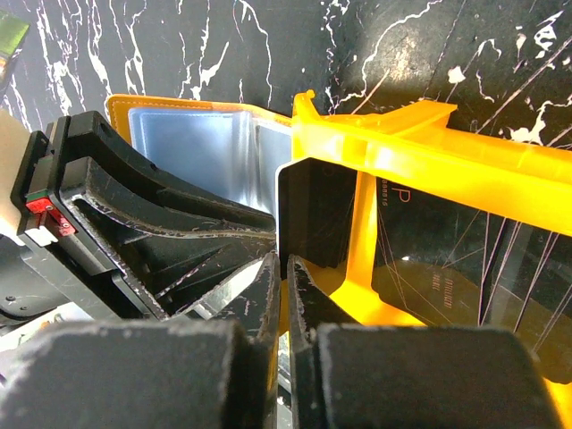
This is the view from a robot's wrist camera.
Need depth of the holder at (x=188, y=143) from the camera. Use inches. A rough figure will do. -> 8 in
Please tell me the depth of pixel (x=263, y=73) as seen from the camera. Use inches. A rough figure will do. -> 8 in
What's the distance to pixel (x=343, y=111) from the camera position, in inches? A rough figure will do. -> 7 in
